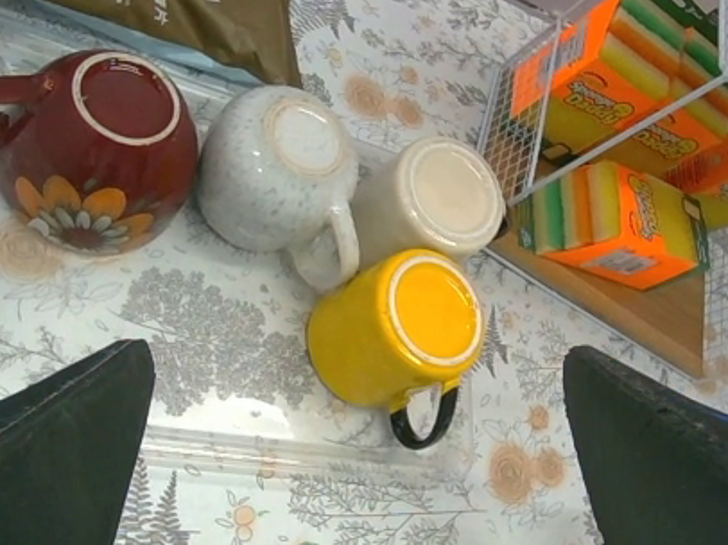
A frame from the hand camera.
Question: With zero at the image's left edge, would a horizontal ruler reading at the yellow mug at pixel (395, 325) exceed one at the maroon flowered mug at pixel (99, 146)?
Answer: yes

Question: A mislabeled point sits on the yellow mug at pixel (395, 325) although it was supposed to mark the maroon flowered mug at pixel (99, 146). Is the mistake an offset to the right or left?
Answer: right

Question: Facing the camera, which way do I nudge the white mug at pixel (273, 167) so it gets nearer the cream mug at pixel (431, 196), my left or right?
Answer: left

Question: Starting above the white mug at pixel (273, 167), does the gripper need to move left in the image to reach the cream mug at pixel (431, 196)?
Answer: no

